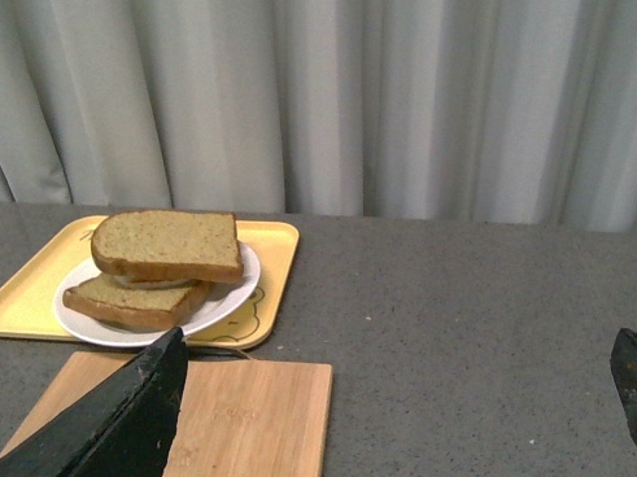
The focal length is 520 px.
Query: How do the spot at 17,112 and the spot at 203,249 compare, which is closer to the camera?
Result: The spot at 203,249.
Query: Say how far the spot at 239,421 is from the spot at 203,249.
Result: About 6.8 inches.
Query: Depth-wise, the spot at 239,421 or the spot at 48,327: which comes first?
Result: The spot at 239,421.
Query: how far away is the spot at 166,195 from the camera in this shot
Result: About 29.7 inches.
